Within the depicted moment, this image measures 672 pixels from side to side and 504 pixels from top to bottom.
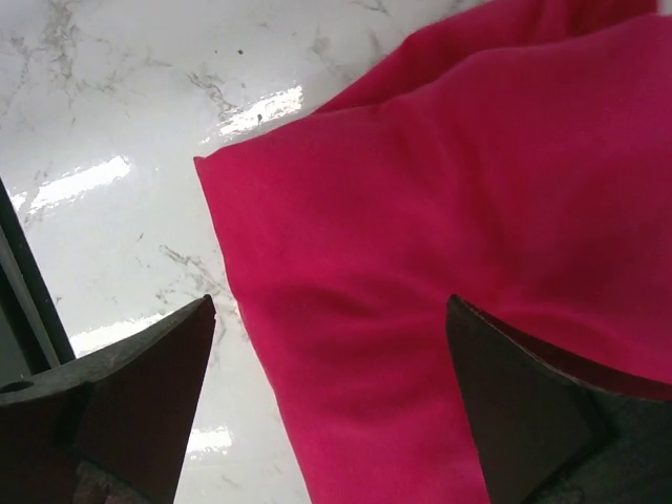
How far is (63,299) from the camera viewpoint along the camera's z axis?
25.3cm

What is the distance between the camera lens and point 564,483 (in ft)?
0.25

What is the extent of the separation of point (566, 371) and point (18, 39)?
0.950 feet

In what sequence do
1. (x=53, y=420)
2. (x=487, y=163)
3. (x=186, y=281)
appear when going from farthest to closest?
1. (x=186, y=281)
2. (x=487, y=163)
3. (x=53, y=420)

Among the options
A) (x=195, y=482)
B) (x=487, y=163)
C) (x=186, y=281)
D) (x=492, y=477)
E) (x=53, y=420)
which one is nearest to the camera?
(x=53, y=420)

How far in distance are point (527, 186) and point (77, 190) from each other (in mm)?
232

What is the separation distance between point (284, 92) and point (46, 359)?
0.24 metres

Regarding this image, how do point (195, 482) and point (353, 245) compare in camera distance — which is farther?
point (195, 482)

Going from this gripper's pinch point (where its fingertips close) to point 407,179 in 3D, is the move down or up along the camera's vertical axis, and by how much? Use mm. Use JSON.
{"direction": "up", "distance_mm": 48}

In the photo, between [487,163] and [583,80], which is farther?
[487,163]

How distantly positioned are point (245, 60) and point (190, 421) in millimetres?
158

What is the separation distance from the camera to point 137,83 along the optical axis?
0.683 feet

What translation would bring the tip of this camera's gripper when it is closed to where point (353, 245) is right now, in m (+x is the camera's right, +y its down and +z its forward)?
(0.010, -0.024, 0.015)

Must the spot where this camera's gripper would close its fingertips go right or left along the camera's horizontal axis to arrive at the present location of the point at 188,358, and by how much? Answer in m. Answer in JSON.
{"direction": "left", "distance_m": 0.043}

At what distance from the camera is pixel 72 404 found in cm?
7.0

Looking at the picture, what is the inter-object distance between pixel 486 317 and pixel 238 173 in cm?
11.0

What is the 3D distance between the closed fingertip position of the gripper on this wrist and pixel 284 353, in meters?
0.05

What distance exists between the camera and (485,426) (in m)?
0.11

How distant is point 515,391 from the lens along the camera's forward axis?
0.09 metres

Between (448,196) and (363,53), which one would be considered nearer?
(448,196)

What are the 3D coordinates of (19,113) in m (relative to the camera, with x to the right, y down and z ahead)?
(-0.177, -0.078, 0.228)

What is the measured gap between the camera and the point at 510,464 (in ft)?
0.32

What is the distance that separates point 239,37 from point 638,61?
0.16 metres

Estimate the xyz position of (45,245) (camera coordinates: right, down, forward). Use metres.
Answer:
(-0.174, -0.005, 0.246)

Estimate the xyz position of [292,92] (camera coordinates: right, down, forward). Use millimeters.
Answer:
(-19, -75, 192)

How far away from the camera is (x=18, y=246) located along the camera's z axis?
0.25 meters

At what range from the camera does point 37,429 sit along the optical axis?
0.203 ft
